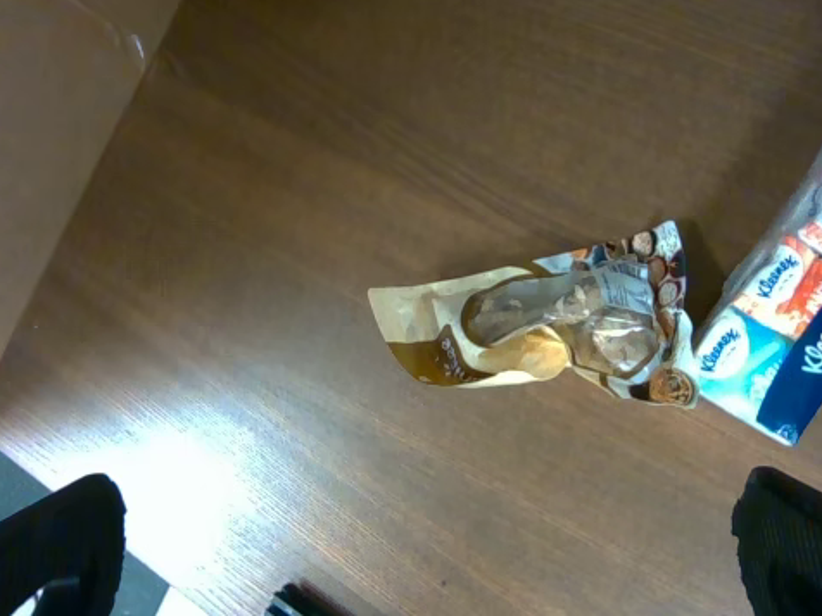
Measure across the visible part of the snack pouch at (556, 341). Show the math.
Physical span ≈ 17.9 cm
Edges: (411, 374), (684, 313)
Span in pixels = sqrt((684 - 411)^2 + (374 - 313)^2) = 280 px
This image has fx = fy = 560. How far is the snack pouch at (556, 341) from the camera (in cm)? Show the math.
Distance from the camera = focal length * physical span / span in pixels = 560 * 17.9 / 280 = 35.8 cm
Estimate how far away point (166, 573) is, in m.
0.462
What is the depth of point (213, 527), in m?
0.457
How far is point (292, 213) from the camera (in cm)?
47.4
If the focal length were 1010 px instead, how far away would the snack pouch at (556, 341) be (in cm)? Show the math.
Distance from the camera = focal length * physical span / span in pixels = 1010 * 17.9 / 280 = 64.6 cm
